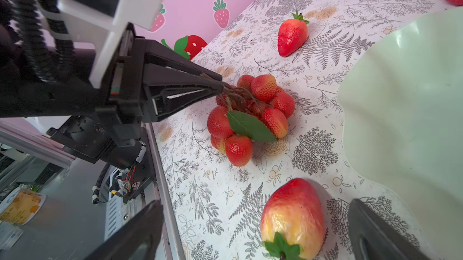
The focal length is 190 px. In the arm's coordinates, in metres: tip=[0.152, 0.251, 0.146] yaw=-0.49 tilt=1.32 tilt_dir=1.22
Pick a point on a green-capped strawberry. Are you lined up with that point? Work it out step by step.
Green-capped strawberry: pixel (291, 33)
Going straight down, the gripper lands at: (309, 252)
Error right in the image: about 0.039 m (measured in the arm's xy plane; from this camera angle, the point appears left of the landing spot)
Error up in the image: about 0.328 m
Image right, in the arm's axes = (cos(yaw), sin(yaw)) = (cos(-0.49), sin(-0.49)) = (0.882, -0.471)
Image up, in the arm's axes = (-sin(yaw), cos(yaw)) = (0.471, 0.882)
Move = error right * image right + error up * image up = 0.039 * (0.882, -0.471) + 0.328 * (0.471, 0.882) = (0.189, 0.271) m
Target = tip + move = (0.152, 0.251) + (0.189, 0.271) = (0.341, 0.522) m
Length of the move = sqrt(0.189^2 + 0.271^2) = 0.330 m
Lined up (within 0.02 m)? 0.330 >= 0.02, so no
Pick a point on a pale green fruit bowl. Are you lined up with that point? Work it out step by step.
Pale green fruit bowl: pixel (434, 92)
Going straight down, the gripper lands at: (309, 252)
Error right in the image: about 0.164 m
Error up in the image: about 0.125 m
Image right, in the arm's axes = (cos(yaw), sin(yaw)) = (cos(-0.49), sin(-0.49)) = (0.882, -0.471)
Image up, in the arm's axes = (-sin(yaw), cos(yaw)) = (0.471, 0.882)
Move = error right * image right + error up * image up = 0.164 * (0.882, -0.471) + 0.125 * (0.471, 0.882) = (0.204, 0.033) m
Target = tip + move = (0.152, 0.251) + (0.204, 0.033) = (0.356, 0.284) m
Length of the move = sqrt(0.204^2 + 0.033^2) = 0.207 m
Lined up (within 0.02 m)? 0.207 >= 0.02, so no
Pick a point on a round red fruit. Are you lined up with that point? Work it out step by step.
Round red fruit: pixel (239, 147)
Going straight down, the gripper lands at: (309, 252)
Error right in the image: about -0.060 m
Error up in the image: about 0.102 m
Image right, in the arm's axes = (cos(yaw), sin(yaw)) = (cos(-0.49), sin(-0.49)) = (0.882, -0.471)
Image up, in the arm's axes = (-sin(yaw), cos(yaw)) = (0.471, 0.882)
Move = error right * image right + error up * image up = -0.060 * (0.882, -0.471) + 0.102 * (0.471, 0.882) = (-0.005, 0.118) m
Target = tip + move = (0.152, 0.251) + (-0.005, 0.118) = (0.147, 0.369) m
Length of the move = sqrt((-0.005)^2 + 0.118^2) = 0.118 m
Lined up (within 0.02 m)? 0.118 >= 0.02, so no
